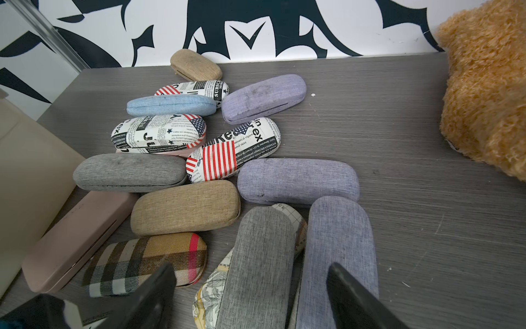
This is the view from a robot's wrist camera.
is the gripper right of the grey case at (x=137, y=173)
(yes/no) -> Yes.
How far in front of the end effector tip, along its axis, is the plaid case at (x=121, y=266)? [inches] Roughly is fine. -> 3 inches.
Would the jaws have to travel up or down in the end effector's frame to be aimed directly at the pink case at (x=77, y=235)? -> Down.
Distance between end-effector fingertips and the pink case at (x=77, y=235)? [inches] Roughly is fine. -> 12 inches.
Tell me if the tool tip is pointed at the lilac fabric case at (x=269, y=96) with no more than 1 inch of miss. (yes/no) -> No.
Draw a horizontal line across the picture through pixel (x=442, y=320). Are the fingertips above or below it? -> Above.
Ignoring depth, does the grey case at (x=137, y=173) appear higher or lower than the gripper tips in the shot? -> Higher.
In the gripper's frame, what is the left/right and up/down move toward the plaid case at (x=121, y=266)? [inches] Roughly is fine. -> 6 inches to the left, 4 inches down.
